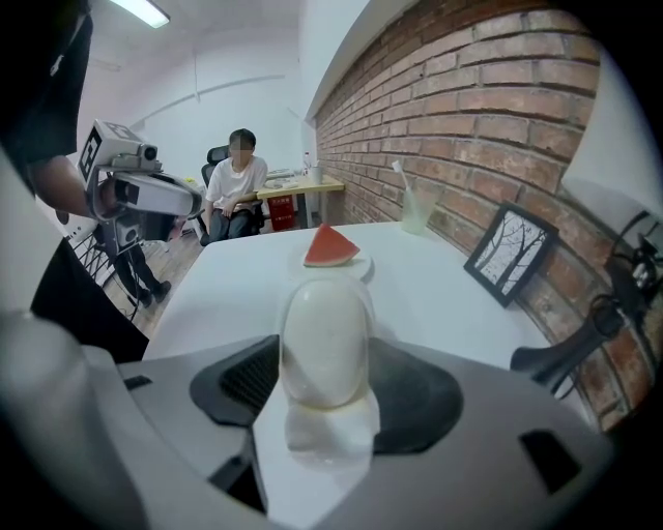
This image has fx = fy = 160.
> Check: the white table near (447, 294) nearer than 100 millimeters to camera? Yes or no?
No.
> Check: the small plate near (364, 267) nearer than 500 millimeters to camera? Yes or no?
Yes.
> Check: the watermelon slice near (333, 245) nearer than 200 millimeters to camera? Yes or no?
No.
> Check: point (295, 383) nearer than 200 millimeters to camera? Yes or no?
Yes.
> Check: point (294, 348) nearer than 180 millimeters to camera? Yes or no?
Yes.
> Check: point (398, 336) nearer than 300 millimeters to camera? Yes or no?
Yes.
